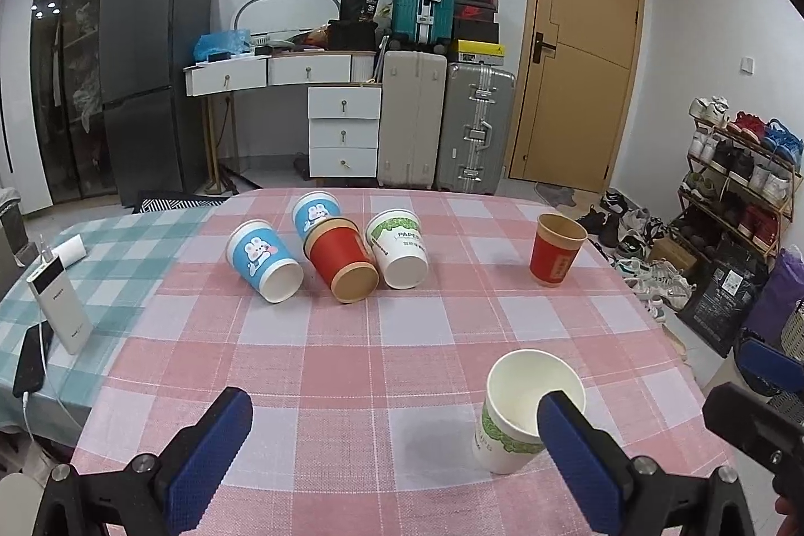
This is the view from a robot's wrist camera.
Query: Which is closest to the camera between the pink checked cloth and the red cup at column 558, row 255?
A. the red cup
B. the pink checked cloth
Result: B. the pink checked cloth
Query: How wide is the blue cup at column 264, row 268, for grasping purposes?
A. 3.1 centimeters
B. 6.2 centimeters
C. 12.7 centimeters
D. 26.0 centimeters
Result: B. 6.2 centimeters
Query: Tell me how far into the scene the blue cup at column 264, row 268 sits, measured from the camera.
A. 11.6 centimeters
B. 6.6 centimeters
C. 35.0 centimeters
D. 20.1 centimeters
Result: C. 35.0 centimeters
